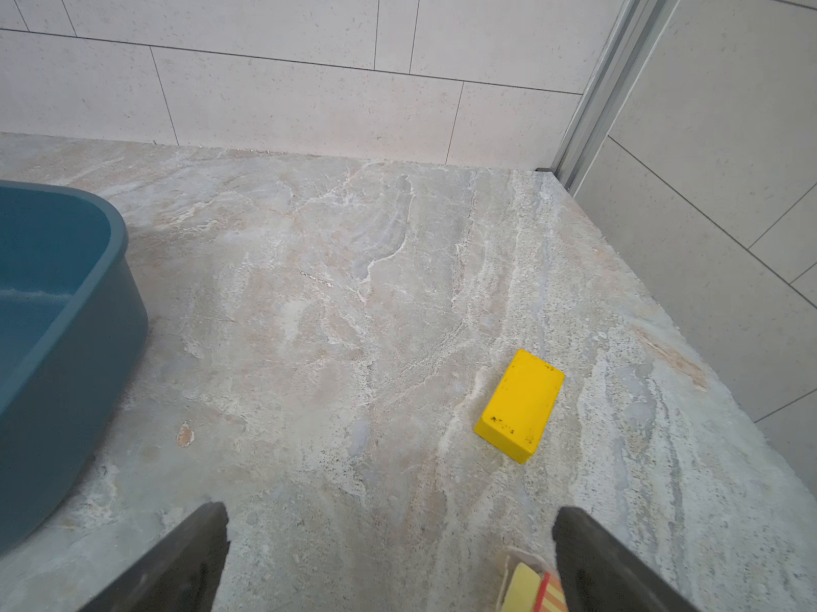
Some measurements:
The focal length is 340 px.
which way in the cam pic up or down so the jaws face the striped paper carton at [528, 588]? down
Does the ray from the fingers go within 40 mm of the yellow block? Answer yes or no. no
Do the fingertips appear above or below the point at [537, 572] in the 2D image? above
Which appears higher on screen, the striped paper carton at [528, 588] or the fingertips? the fingertips
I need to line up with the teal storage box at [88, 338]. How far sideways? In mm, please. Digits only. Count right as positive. -126
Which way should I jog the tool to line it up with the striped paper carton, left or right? right
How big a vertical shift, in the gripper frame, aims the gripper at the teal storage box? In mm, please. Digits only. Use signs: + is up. 19
